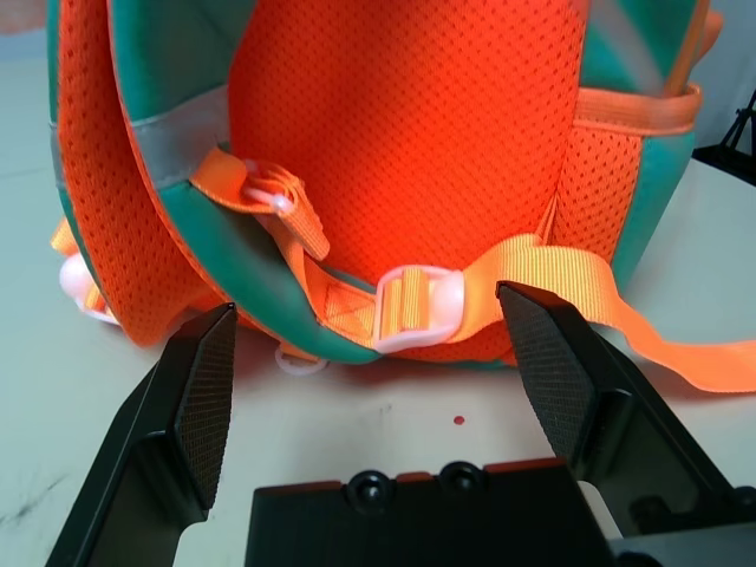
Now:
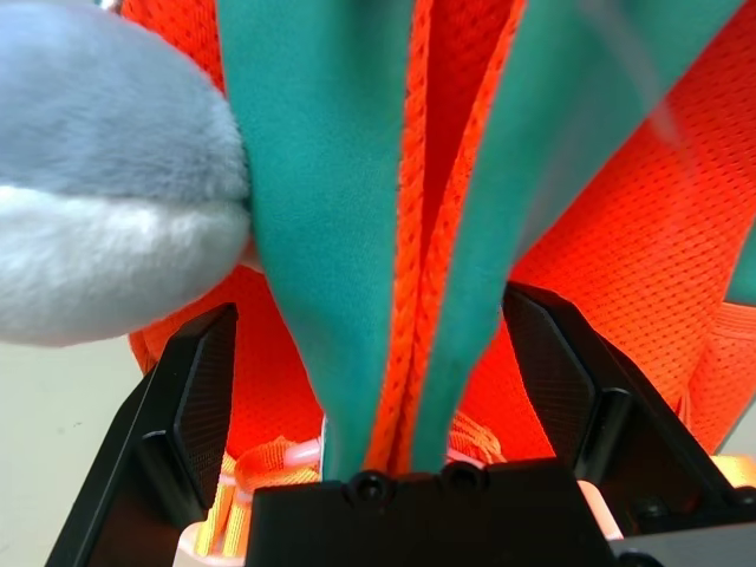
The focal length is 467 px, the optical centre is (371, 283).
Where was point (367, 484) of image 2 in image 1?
on the gripper
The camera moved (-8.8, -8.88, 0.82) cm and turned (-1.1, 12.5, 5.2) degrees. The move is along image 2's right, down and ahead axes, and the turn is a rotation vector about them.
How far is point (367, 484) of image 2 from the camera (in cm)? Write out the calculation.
Match in image 1: it moves with the camera, so can't triangulate
Depth ≈ 7.0 cm
